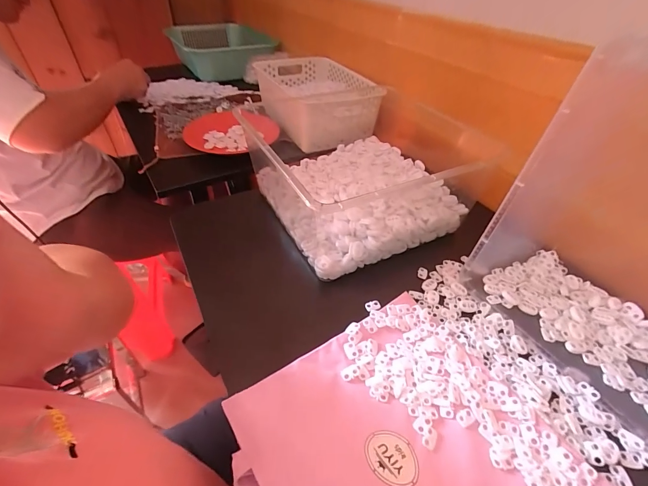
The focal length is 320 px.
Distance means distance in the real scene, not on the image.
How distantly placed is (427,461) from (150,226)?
0.854m

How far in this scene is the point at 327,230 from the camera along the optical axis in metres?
0.439

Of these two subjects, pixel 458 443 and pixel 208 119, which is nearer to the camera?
pixel 458 443

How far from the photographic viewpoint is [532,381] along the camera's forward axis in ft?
1.083

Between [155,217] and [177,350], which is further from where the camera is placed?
[177,350]

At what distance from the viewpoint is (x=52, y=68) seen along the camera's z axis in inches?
41.59

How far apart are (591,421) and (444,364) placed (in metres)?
0.139

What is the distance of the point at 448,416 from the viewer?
30.6 centimetres

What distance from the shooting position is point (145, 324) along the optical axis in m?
1.095

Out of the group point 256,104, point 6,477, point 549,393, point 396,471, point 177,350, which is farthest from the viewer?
point 177,350

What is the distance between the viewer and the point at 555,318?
0.384 meters

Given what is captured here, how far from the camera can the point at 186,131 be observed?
27.64 inches

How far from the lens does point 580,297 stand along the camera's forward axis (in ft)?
1.351

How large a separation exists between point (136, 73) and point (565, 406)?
94.4 centimetres

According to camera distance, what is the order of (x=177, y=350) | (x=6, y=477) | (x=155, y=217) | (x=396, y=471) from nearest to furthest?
(x=6, y=477)
(x=396, y=471)
(x=155, y=217)
(x=177, y=350)

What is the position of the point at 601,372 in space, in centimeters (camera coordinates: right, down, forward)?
(29.2, 13.7, 34.0)

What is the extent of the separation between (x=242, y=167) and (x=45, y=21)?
37.43 inches

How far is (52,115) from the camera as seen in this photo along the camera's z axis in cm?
55.9

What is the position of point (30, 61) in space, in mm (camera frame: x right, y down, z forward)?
(-952, -589, 1040)

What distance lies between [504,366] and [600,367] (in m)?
0.101

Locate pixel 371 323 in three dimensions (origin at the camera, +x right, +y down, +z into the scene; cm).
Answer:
(5.5, 9.4, 37.6)

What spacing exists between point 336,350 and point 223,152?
46.1 centimetres

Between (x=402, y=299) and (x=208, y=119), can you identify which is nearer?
(x=402, y=299)
